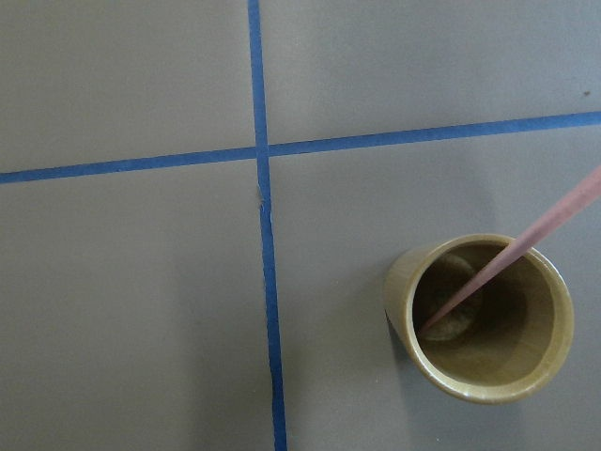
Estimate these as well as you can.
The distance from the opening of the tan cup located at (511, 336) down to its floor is 12.4 cm.
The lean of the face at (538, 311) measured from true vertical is 2 deg.
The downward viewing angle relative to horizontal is 83 deg.
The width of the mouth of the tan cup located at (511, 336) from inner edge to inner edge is 7.5 cm.
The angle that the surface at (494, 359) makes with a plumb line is 0 deg.
